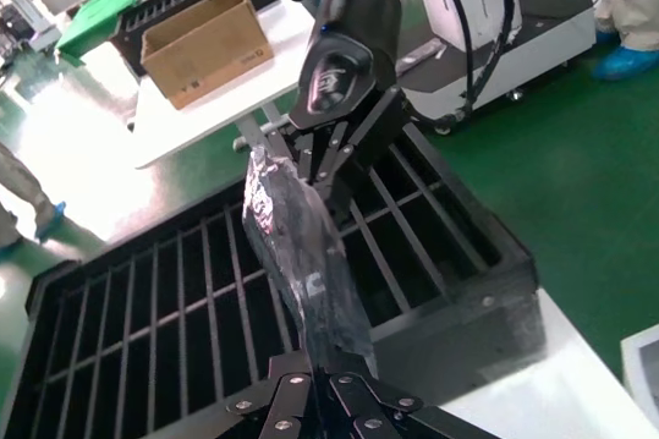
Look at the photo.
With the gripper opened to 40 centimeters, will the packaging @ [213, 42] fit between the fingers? Yes
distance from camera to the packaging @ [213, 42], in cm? 120.6 centimeters
